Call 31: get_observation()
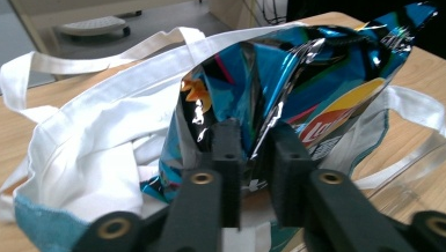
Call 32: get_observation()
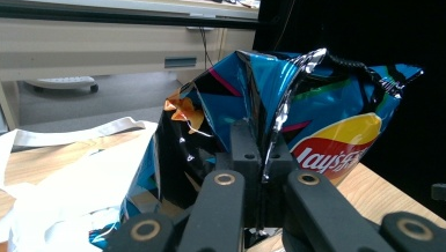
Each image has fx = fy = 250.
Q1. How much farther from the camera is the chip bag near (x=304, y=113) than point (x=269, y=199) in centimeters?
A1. 2.5

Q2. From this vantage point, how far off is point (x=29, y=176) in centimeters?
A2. 39.2

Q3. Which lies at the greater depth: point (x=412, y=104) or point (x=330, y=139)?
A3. point (x=412, y=104)

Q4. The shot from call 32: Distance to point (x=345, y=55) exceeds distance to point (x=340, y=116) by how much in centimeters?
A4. 116.1

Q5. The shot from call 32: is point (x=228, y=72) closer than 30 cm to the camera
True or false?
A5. true

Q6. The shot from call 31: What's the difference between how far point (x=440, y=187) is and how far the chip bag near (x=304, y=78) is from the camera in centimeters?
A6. 16.1

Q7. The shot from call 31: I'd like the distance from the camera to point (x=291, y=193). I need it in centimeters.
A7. 8.0

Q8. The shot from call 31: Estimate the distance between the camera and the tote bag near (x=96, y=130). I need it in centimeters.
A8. 25.3

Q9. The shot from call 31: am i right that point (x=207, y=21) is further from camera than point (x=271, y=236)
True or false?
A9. true

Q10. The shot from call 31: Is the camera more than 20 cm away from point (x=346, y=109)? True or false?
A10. false

